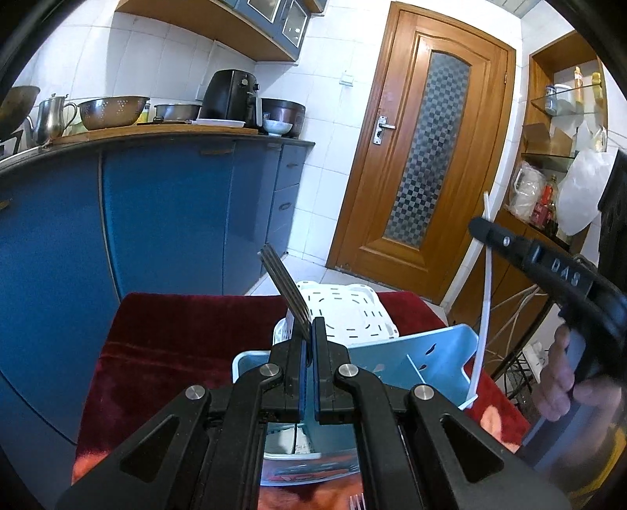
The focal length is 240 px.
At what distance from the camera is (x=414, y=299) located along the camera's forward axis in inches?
18.70

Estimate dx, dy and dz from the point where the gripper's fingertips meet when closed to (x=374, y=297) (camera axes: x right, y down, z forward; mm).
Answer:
(77, 10, 163)

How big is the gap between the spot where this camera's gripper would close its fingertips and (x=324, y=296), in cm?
14.9

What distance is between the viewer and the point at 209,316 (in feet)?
1.037

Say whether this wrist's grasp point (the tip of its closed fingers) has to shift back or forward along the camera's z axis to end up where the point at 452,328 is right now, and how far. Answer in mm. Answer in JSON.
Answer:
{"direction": "forward", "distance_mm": 46}

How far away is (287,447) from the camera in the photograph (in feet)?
0.578

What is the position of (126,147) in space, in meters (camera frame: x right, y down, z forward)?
(-0.362, -0.222, 0.323)

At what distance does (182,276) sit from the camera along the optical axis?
66.4 cm

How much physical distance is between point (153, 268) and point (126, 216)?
175 mm

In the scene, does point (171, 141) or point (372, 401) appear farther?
point (171, 141)

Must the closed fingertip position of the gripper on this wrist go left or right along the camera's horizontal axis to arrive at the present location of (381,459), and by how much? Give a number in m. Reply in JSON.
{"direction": "right", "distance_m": 0.017}

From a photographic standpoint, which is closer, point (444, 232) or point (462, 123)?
point (462, 123)

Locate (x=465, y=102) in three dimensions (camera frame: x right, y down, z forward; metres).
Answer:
(0.901, -0.940, 0.980)

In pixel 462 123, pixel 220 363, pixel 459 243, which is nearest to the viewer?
pixel 220 363

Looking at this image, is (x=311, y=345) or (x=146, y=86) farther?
(x=146, y=86)

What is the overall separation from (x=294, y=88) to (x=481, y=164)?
1.240 meters

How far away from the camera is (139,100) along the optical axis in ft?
1.250

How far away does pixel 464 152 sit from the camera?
1.116m

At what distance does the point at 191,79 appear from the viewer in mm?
817

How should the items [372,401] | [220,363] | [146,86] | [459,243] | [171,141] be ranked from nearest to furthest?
1. [372,401]
2. [220,363]
3. [171,141]
4. [146,86]
5. [459,243]

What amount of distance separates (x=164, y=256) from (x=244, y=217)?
437 mm

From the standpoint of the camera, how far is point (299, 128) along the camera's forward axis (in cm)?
123.0

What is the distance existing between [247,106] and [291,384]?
43.92 inches

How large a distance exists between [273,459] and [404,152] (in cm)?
147.3

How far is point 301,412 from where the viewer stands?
0.225ft

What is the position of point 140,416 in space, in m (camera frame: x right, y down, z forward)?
(-0.174, 0.156, 0.158)

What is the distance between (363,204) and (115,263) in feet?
4.345
